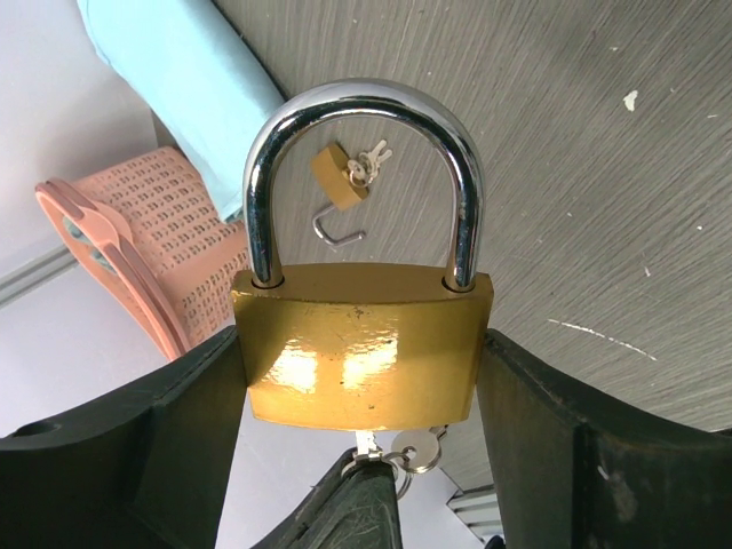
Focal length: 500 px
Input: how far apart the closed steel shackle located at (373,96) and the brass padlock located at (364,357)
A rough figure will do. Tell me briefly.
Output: Roughly 0.07 m in a straight line.
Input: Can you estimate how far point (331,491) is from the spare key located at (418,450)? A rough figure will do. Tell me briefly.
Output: About 0.03 m apart.
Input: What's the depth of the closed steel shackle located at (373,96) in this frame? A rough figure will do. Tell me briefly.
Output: Somewhere near 0.10 m.
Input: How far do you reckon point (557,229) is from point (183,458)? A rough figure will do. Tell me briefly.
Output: Roughly 0.29 m in a straight line.
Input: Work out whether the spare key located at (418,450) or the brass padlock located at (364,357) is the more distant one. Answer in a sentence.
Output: The spare key is farther.
